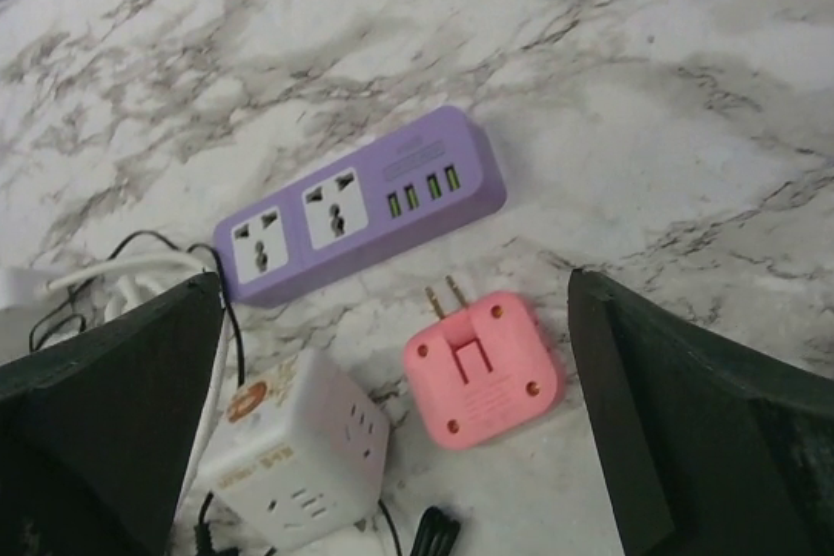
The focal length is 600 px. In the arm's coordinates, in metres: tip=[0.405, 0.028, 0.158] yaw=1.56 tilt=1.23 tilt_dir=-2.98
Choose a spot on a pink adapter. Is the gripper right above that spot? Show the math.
Pink adapter: pixel (483, 372)
Where the gripper would land: (542, 336)
Error right in the image ≈ -0.028 m
Error up in the image ≈ -0.014 m
Image right, in the arm's axes = (cos(yaw), sin(yaw)) = (cos(1.56), sin(1.56)) = (0.011, 1.000)
Image up, in the arm's axes = (-sin(yaw), cos(yaw)) = (-1.000, 0.011)
Move = error right × image right + error up × image up = -0.028 × (0.011, 1.000) + (-0.014) × (-1.000, 0.011) = (0.014, -0.028) m
Goal = tip + move = (0.405, 0.028) + (0.014, -0.028) = (0.419, 0.000) m
Distance to move = √(0.014² + (-0.028)²) = 0.031 m
Lined up (within 0.02 m)? 0.031 ≥ 0.02, so no
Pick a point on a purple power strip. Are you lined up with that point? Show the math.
Purple power strip: pixel (421, 182)
Where the gripper would land: (542, 336)
Error right in the image ≈ -0.047 m
Error up in the image ≈ 0.072 m
Image right, in the arm's axes = (cos(yaw), sin(yaw)) = (cos(1.56), sin(1.56)) = (0.011, 1.000)
Image up, in the arm's axes = (-sin(yaw), cos(yaw)) = (-1.000, 0.011)
Move = error right × image right + error up × image up = -0.047 × (0.011, 1.000) + 0.072 × (-1.000, 0.011) = (-0.073, -0.046) m
Goal = tip + move = (0.405, 0.028) + (-0.073, -0.046) = (0.332, -0.018) m
Distance to move = √((-0.073)² + (-0.046)²) = 0.086 m
Lined up (within 0.02 m)? 0.086 ≥ 0.02, so no
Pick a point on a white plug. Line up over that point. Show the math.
White plug: pixel (295, 456)
Where the gripper would land: (542, 336)
Error right in the image ≈ -0.087 m
Error up in the image ≈ -0.046 m
Image right, in the arm's axes = (cos(yaw), sin(yaw)) = (cos(1.56), sin(1.56)) = (0.011, 1.000)
Image up, in the arm's axes = (-sin(yaw), cos(yaw)) = (-1.000, 0.011)
Move = error right × image right + error up × image up = -0.087 × (0.011, 1.000) + (-0.046) × (-1.000, 0.011) = (0.045, -0.088) m
Goal = tip + move = (0.405, 0.028) + (0.045, -0.088) = (0.450, -0.060) m
Distance to move = √(0.045² + (-0.088)²) = 0.099 m
Lined up already (within 0.02 m)? 0.099 ≥ 0.02, so no
